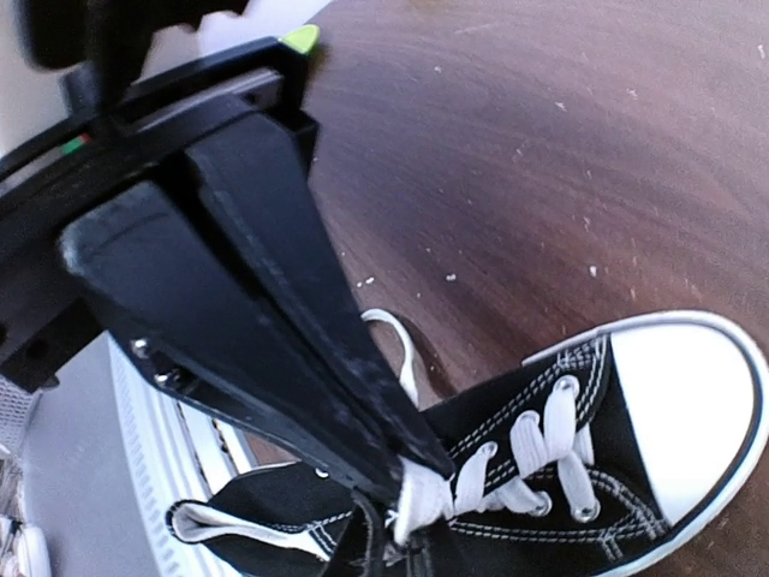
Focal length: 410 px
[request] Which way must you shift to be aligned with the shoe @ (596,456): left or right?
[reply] right
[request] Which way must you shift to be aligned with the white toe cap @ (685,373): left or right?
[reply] right
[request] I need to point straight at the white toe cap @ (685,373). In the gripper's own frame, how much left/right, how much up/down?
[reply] 9.1 cm to the right, 2.0 cm up
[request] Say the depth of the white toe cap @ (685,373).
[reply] 10.3 cm
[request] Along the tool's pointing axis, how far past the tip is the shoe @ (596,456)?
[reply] 1.6 cm
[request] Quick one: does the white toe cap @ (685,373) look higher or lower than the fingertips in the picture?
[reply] higher
